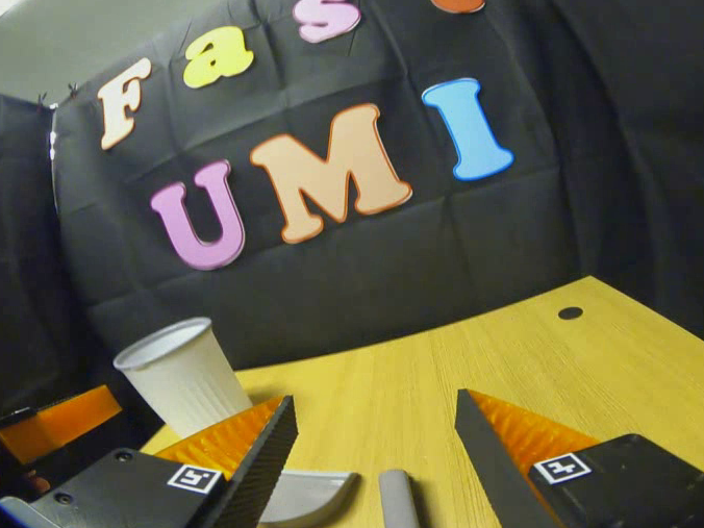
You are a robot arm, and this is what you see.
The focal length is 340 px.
**Question:** I'd like to know how much farther the spot at x=460, y=71 is than the spot at x=225, y=436 from where the camera is. Roughly is fine.
**Answer:** approximately 39 cm

**Question:** Give me the direct distance from the spot at x=518, y=436 to the spot at x=225, y=436. Roughly is fine.
**Answer:** approximately 9 cm

**Question:** What's the range from the camera to the spot at x=518, y=436? Roughly is fine.
**Answer:** approximately 8 cm

**Question:** Work out how far the spot at x=266, y=476 is from the camera's viewpoint. Roughly is fine.
**Answer:** approximately 8 cm

**Question:** What's the camera's distance to the spot at x=303, y=254? Roughly is fine.
**Answer:** approximately 59 cm

**Question:** Can you tell how far the spot at x=135, y=302 is from the camera? Roughly is fine.
**Answer:** approximately 65 cm

**Question:** In the actual world, the spot at x=266, y=476 is how far from the spot at x=303, y=254? Roughly is fine.
**Answer:** approximately 52 cm

**Question:** Depth reading at the spot at x=204, y=312? Roughly is fine.
**Answer:** approximately 64 cm

